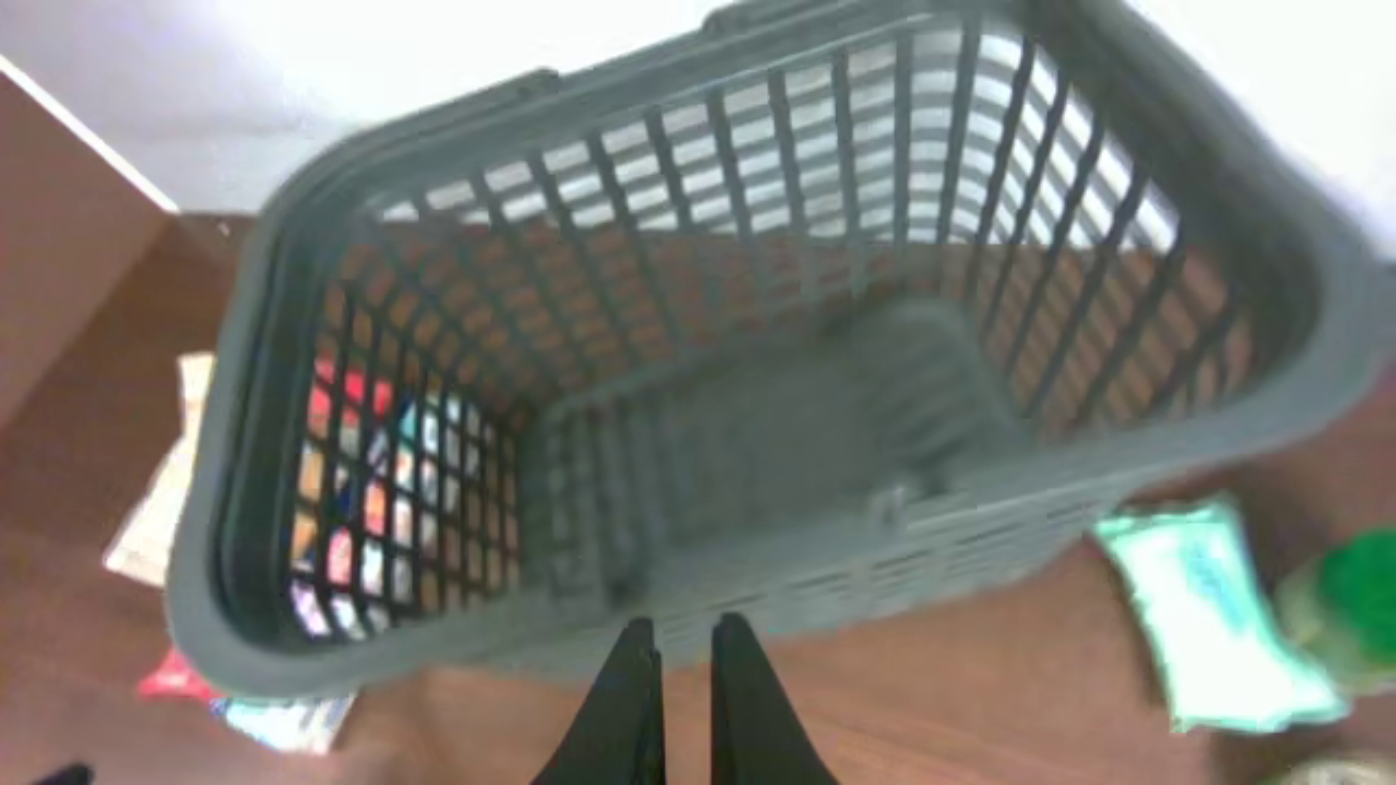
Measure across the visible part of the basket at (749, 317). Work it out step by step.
Physical size ≈ 42.9 cm
Edge pixels: (198, 455), (1312, 191)
Size in pixels = √((1312 − 198)² + (455 − 191)²) = 1145 px
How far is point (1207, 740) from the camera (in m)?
0.392
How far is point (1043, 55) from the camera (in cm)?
34.5
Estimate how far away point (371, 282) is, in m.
0.425
